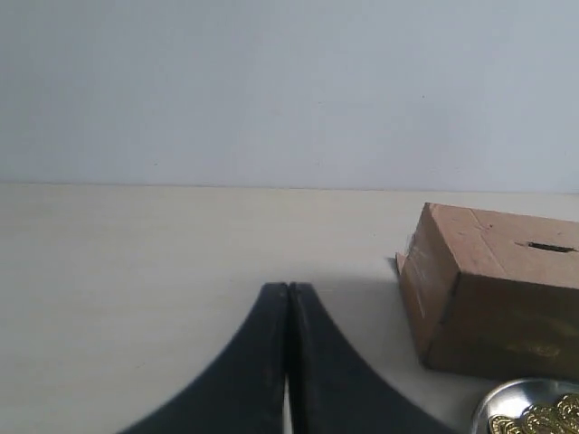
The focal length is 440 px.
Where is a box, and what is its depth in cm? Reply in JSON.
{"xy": [493, 289], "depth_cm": 35.5}
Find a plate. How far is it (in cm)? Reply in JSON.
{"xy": [497, 410], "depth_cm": 35.3}
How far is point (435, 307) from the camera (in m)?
0.383
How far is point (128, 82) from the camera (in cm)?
60.1
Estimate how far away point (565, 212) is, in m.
0.763
